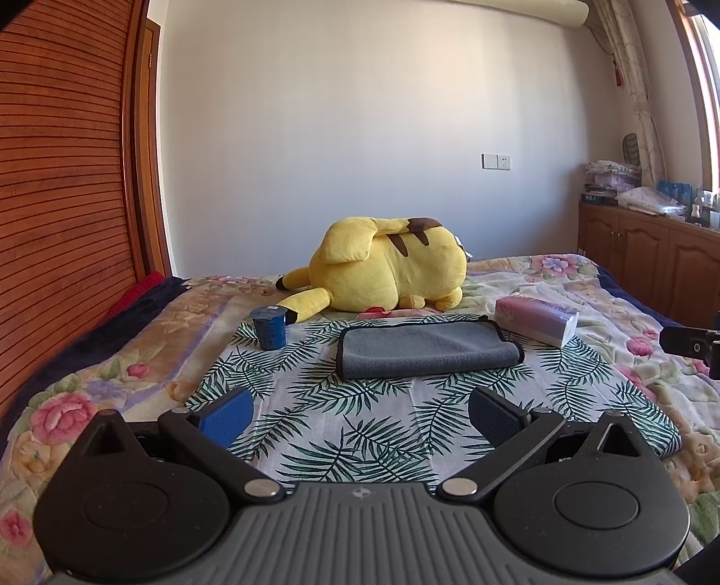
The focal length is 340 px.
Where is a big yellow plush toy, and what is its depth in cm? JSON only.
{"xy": [368, 263], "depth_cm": 75.1}
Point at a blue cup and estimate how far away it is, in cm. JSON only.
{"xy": [268, 319], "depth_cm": 55.8}
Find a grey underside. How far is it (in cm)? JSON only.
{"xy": [458, 346], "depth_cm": 53.7}
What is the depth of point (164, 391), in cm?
46.8
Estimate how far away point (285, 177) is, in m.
1.641
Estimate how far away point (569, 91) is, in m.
1.405
